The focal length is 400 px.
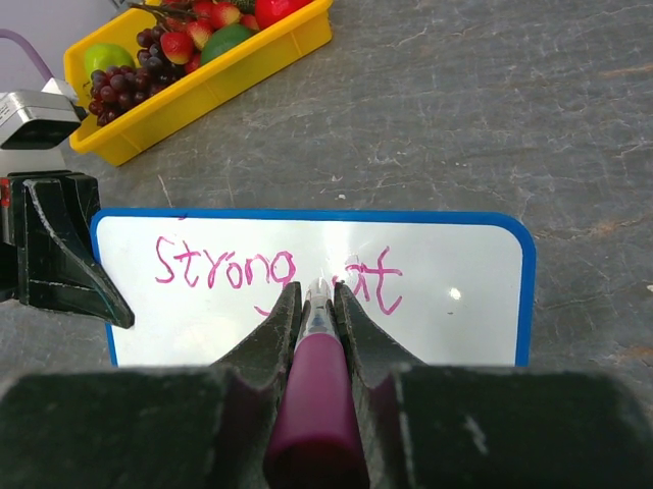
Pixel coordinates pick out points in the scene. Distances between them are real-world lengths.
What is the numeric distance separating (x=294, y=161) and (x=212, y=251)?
220 millimetres

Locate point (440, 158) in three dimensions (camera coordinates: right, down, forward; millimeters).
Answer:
(115, -87, 397)

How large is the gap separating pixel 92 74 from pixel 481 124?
502mm

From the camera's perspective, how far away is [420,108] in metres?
0.431

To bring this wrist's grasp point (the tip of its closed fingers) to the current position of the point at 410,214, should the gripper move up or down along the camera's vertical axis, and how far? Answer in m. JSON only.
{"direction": "up", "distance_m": 0.034}

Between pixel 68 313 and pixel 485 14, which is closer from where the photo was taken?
pixel 68 313

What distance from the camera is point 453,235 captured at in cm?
20.2

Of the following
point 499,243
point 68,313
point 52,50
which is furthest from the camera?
point 52,50

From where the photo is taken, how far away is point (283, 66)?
0.523 meters

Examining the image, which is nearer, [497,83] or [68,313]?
[68,313]

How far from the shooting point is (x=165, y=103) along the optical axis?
486 mm

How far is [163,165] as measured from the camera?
52.0 centimetres

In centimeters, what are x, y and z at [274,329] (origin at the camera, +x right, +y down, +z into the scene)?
(-1.3, 2.1, 10.0)

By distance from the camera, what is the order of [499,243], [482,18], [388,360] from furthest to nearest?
[482,18] > [499,243] > [388,360]

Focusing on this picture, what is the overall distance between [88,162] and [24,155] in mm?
314

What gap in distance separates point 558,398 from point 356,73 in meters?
0.504

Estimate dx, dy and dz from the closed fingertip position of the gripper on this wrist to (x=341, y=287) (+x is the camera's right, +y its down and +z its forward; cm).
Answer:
(0.8, -0.3, -0.8)

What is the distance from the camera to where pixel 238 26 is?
501 mm

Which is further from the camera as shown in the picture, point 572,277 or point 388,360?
point 572,277

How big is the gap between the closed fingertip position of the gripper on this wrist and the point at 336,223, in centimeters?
8.3

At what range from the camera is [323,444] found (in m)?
0.060

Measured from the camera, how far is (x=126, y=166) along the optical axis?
0.543m

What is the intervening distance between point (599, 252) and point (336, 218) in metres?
0.231

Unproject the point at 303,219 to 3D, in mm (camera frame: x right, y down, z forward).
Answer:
(-12, -15, 233)

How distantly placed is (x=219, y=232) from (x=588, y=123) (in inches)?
13.61

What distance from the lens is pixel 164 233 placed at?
273 mm

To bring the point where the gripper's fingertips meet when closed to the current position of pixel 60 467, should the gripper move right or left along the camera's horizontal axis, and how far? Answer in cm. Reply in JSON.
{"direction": "left", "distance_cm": 1.8}
